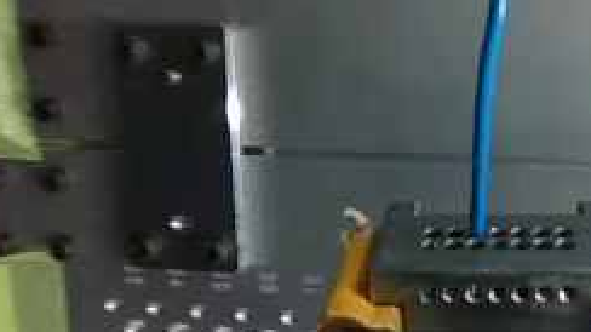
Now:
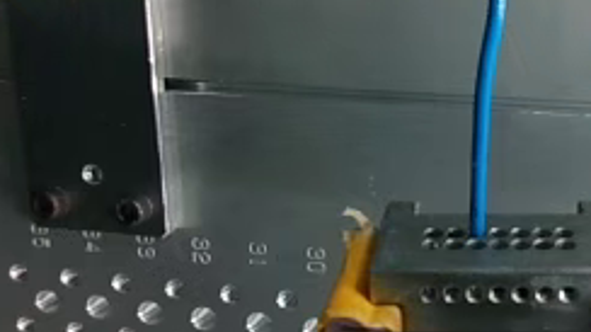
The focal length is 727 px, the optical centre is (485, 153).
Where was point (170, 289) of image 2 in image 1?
[241, 315]
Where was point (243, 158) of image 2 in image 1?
[304, 209]
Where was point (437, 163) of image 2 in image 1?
[459, 210]
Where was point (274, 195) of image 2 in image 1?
[329, 237]
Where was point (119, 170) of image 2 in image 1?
[204, 220]
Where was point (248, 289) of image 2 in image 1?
[304, 313]
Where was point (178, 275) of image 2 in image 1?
[247, 303]
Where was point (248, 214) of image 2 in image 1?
[307, 253]
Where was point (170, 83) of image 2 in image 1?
[248, 150]
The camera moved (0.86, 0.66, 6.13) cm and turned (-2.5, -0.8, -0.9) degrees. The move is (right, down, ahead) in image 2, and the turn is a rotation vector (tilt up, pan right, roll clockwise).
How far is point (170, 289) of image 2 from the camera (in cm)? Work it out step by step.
Same point in image 1: (241, 315)
Lens distortion: small
Corrected for the turn = (241, 315) rotated by (2.5, 0.8, 0.9) degrees = (252, 278)
Parallax in x = 252 - 170 = 82 px
Pixels from centre = 252 - 485 = -233 px
Depth = (focal length × move right - pixels from centre × move ahead) / parallax = (727 × 0.86 - (-233) × 6.13) / 82 = (625.22 - (-1428.29)) / 82 = 2053.51 / 82 = 25.0 cm
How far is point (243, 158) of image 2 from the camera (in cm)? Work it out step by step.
Same point in image 1: (304, 209)
Lens distortion: small
Corrected for the turn = (304, 209) rotated by (2.5, 0.8, 0.9) degrees = (315, 174)
Parallax in x = 315 - 243 = 72 px
Pixels from centre = 315 - 485 = -170 px
Depth = (focal length × move right - pixels from centre × move ahead) / parallax = (727 × 0.86 - (-170) × 6.13) / 72 = (625.22 - (-1042.1)) / 72 = 1667.32 / 72 = 23.2 cm
